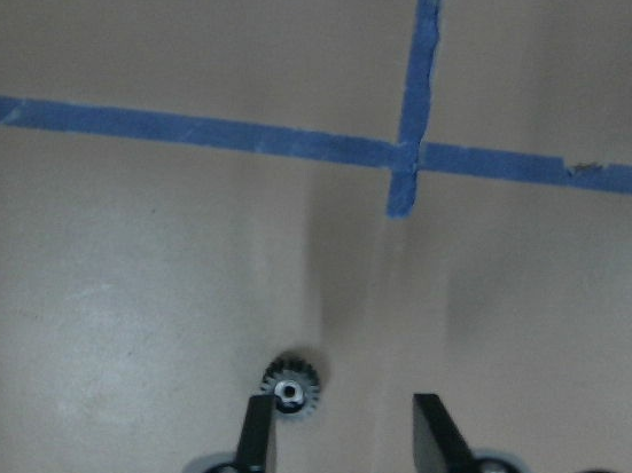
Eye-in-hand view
> Camera-to-pixel <217, 275> range?
0.195 meters
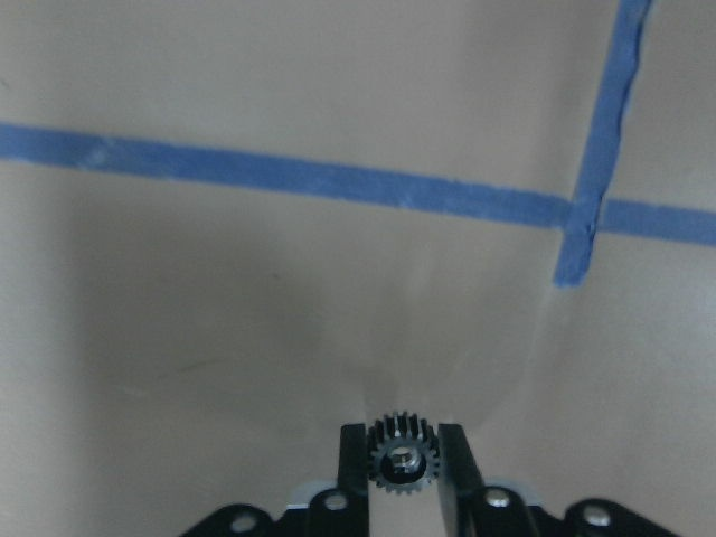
> Camera-to-pixel <511, 29> range?
0.161 meters
